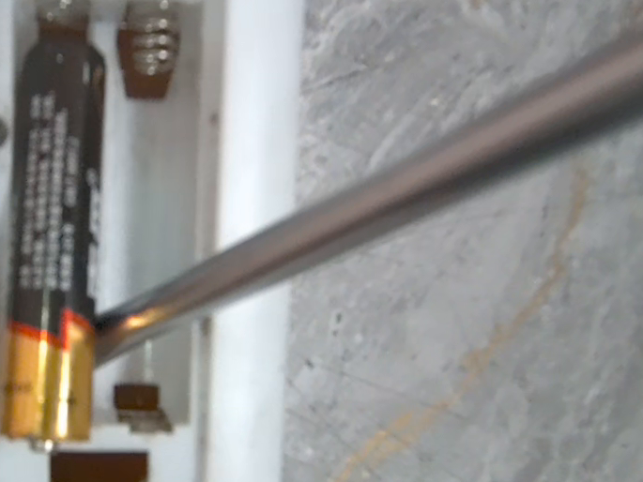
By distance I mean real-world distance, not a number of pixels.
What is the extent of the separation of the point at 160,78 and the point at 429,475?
0.088 m

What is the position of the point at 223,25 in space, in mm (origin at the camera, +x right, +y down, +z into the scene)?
(-12, -23, 76)

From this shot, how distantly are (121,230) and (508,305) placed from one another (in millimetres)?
84

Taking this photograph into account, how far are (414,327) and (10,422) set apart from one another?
81 millimetres

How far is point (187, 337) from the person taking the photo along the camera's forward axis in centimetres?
7.4

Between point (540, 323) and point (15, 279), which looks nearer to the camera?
point (15, 279)

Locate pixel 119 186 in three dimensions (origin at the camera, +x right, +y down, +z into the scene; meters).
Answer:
(-0.025, -0.007, 0.077)

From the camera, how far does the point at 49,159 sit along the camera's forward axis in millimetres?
66

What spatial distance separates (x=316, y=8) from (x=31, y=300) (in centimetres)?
7.1

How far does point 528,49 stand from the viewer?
0.138 m

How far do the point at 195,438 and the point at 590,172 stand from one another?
101 millimetres

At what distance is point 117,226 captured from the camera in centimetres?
7.7

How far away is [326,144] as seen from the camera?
0.115 m

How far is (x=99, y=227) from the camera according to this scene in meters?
0.069

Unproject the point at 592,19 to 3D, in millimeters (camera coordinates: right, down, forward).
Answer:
(44, -36, 146)

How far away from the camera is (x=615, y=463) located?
0.155 meters

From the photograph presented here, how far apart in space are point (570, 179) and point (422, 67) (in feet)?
0.125

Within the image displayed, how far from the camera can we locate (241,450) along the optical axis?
7.6cm

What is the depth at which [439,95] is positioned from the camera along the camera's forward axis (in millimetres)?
127
